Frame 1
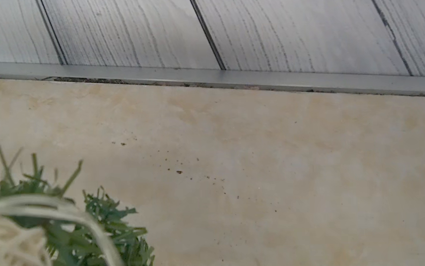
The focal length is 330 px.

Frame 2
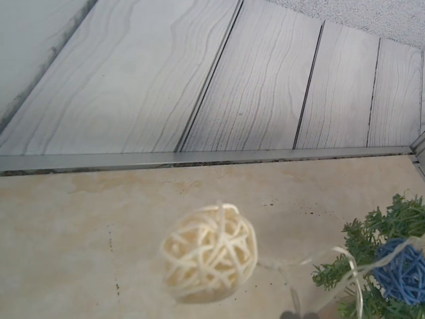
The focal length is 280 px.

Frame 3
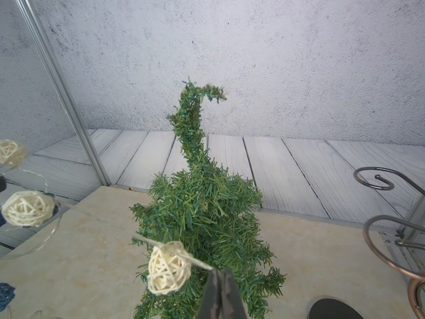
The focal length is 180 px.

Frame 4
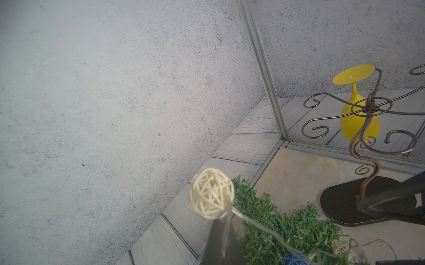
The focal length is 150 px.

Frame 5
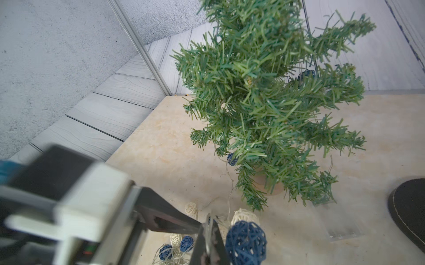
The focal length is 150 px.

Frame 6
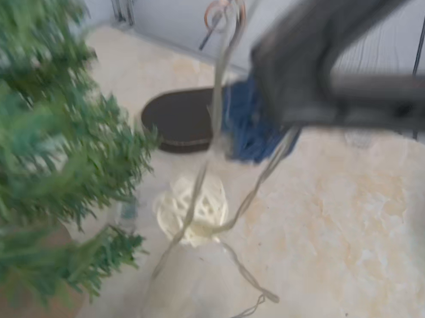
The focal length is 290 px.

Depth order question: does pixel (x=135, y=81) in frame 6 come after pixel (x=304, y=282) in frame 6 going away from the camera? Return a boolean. true
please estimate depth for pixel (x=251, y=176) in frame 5 220 millimeters
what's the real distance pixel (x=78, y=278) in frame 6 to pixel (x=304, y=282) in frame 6 227 millimeters
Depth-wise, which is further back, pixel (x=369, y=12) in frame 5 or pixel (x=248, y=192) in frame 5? pixel (x=369, y=12) in frame 5
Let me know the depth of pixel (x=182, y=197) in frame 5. 410 millimeters
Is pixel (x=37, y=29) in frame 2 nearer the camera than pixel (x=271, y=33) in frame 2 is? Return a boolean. true
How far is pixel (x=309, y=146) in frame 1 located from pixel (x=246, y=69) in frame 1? 119 millimeters
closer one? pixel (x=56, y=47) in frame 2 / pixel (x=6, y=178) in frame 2 pixel (x=56, y=47) in frame 2
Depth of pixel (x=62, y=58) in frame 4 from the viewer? 297 millimeters
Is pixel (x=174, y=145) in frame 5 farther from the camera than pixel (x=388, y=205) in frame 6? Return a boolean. true
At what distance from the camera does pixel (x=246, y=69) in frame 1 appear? 422 millimeters
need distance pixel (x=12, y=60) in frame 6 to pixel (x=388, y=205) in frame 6 406 millimeters
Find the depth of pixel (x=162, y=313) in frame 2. 352 millimeters
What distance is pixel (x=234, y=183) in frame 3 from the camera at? 248 millimeters
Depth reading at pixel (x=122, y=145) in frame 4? 385 millimeters
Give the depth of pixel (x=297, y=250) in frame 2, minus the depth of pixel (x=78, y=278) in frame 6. 281 millimeters
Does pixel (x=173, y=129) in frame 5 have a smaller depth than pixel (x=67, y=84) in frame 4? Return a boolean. false
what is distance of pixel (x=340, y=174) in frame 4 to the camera 532 millimeters
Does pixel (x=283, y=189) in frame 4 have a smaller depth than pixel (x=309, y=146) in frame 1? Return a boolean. false
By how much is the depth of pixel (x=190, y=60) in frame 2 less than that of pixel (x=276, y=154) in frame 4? 362 millimeters
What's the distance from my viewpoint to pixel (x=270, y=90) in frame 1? 409 millimeters
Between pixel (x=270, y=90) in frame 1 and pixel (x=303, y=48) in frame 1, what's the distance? 60 millimeters
